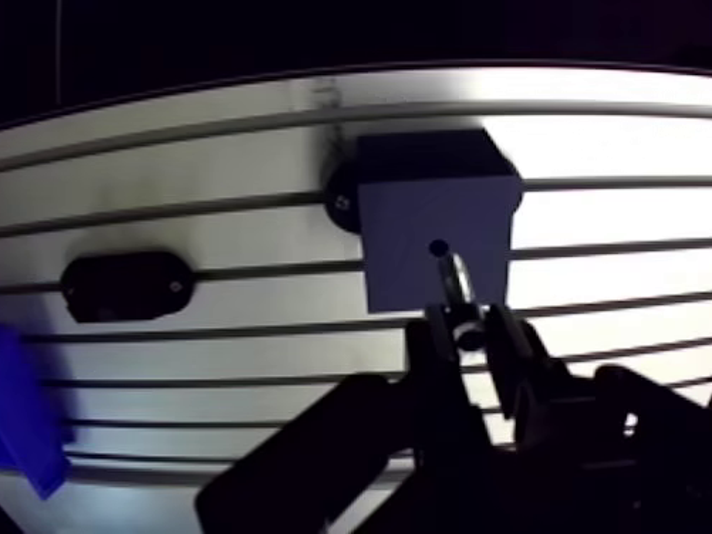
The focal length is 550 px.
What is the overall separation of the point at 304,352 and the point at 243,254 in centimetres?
9.0

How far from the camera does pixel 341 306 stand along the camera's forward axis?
14.65 inches

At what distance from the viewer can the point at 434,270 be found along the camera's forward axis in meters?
0.273

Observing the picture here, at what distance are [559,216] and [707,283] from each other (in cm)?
15.2

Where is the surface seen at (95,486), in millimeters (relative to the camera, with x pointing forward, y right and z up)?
(485, -270, -225)

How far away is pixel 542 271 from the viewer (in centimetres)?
35.7

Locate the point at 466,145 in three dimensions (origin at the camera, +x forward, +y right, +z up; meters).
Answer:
(0.281, 0.059, 0.065)

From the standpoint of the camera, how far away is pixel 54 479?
0.421 meters

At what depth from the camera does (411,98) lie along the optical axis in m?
0.294

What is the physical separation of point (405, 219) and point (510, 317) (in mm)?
105

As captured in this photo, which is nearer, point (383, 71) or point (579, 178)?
point (383, 71)

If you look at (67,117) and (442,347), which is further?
(67,117)

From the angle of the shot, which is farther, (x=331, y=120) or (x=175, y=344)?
(x=175, y=344)

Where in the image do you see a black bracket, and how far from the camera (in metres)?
(124, 284), 0.344 metres

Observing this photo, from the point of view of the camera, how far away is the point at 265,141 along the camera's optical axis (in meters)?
0.308

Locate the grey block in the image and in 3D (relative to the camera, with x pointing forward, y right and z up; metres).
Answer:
[404, 199], at (0.252, 0.022, 0.031)

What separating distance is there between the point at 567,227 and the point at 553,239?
0.012 metres

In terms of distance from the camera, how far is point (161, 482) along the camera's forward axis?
481mm

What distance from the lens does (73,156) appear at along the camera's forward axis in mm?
312
